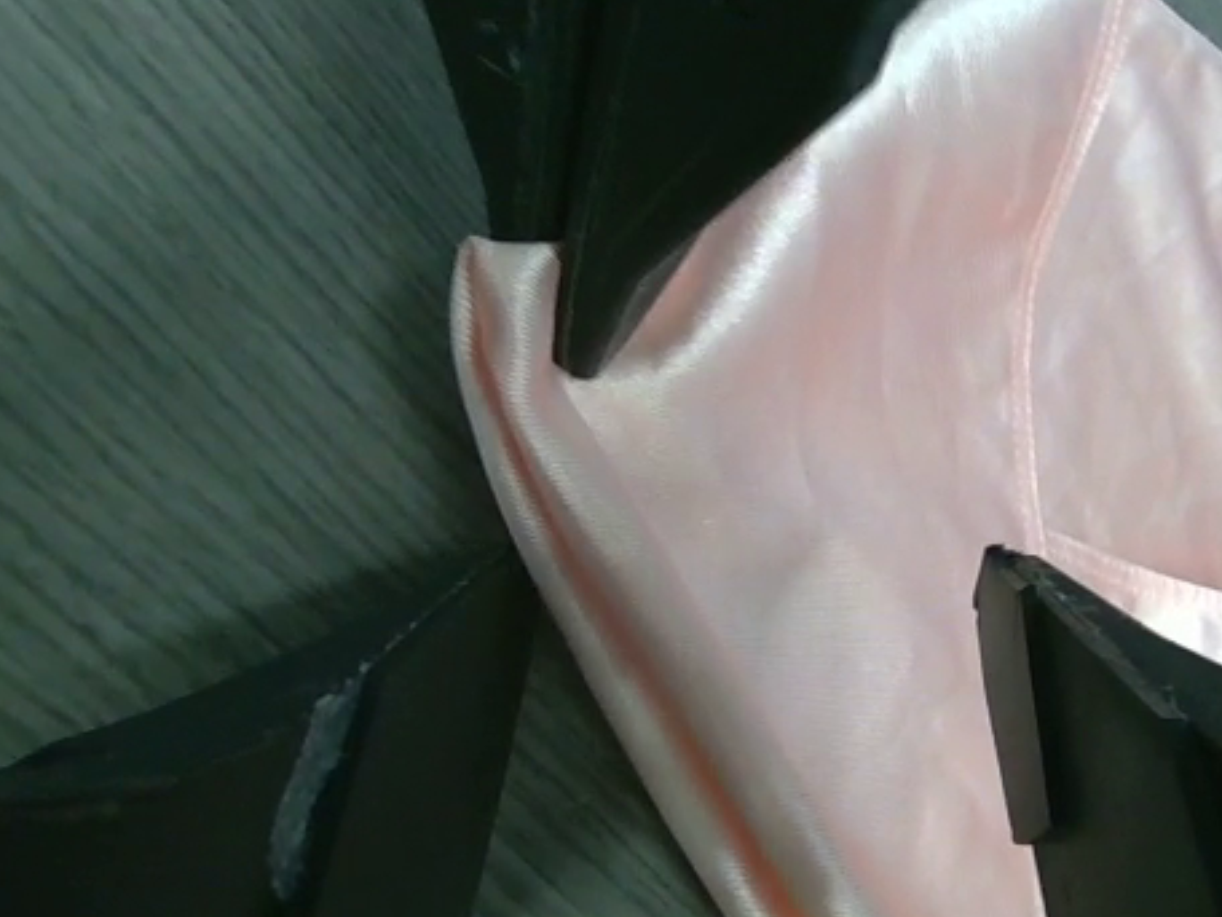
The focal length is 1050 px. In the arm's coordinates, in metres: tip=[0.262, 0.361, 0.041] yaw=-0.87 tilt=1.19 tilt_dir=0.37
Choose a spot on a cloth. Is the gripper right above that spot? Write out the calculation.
Cloth: pixel (1014, 312)
Going straight down, the gripper lands at: (684, 590)
Gap right in the image ≈ 0.095 m
Gap up in the image ≈ 0.069 m
Image right, in the arm's axes = (cos(yaw), sin(yaw)) = (cos(-0.87), sin(-0.87)) = (0.645, -0.764)
Image up, in the arm's axes = (-sin(yaw), cos(yaw)) = (0.764, 0.645)
Move = gap right * image right + gap up * image up = 0.095 * (0.645, -0.764) + 0.069 * (0.764, 0.645) = (0.114, -0.028) m
Target = tip + move = (0.262, 0.361) + (0.114, -0.028) = (0.376, 0.333) m
Length of the move = sqrt(0.114^2 + (-0.028)^2) = 0.117 m
Lined up (within 0.02 m)? 0.117 >= 0.02, so no
